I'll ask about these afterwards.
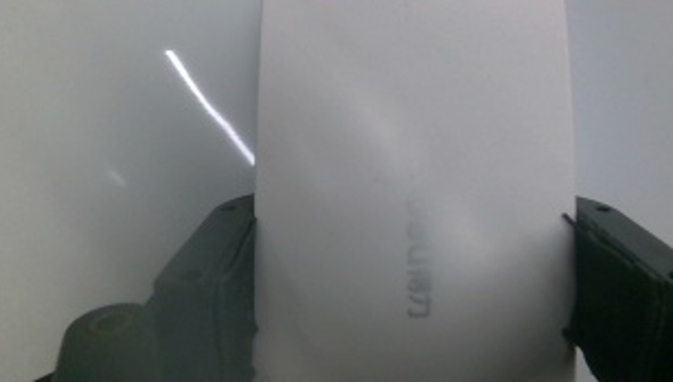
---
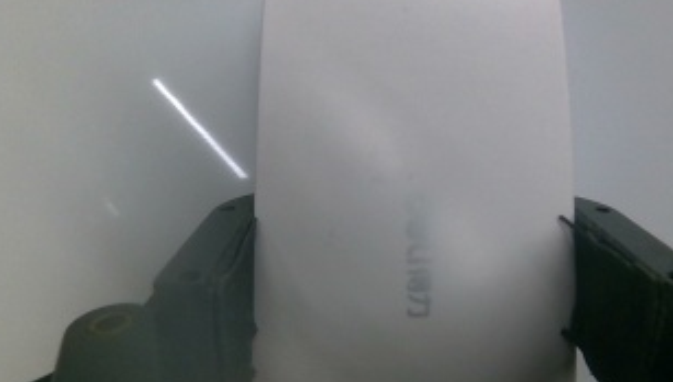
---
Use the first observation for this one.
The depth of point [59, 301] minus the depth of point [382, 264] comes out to 3.5cm.
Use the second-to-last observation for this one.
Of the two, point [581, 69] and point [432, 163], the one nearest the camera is point [432, 163].
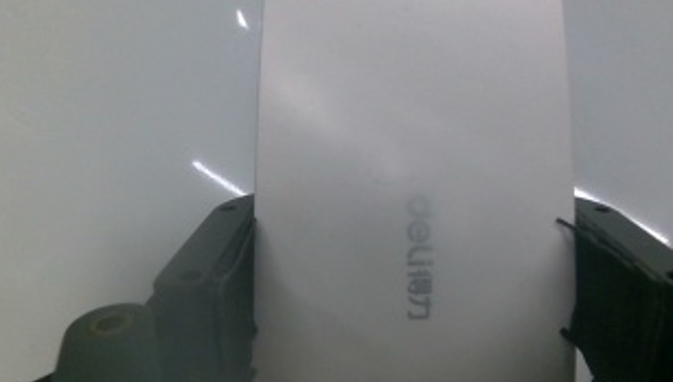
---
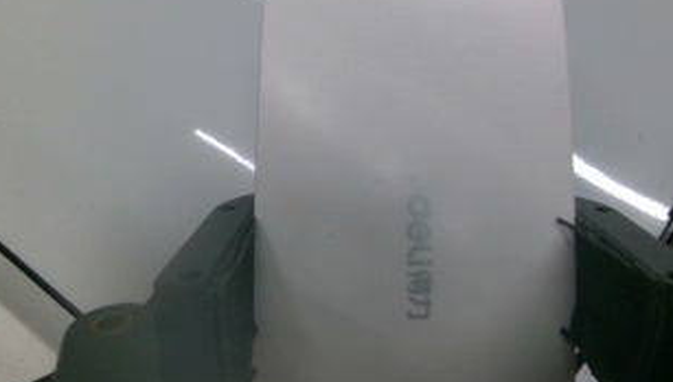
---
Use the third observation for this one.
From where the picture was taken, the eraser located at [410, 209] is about 8.6cm away.
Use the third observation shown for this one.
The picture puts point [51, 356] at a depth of 17.6cm.
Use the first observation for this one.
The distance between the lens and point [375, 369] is 8.5cm.
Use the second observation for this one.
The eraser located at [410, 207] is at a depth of 8.6cm.
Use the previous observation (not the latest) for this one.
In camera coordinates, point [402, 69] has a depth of 9.0cm.
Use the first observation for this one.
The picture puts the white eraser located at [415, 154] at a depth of 8.7cm.
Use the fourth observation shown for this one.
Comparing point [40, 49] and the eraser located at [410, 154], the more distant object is point [40, 49].
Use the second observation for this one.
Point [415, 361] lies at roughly 8.4cm from the camera.
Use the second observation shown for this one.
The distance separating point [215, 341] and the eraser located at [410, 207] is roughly 4.0cm.
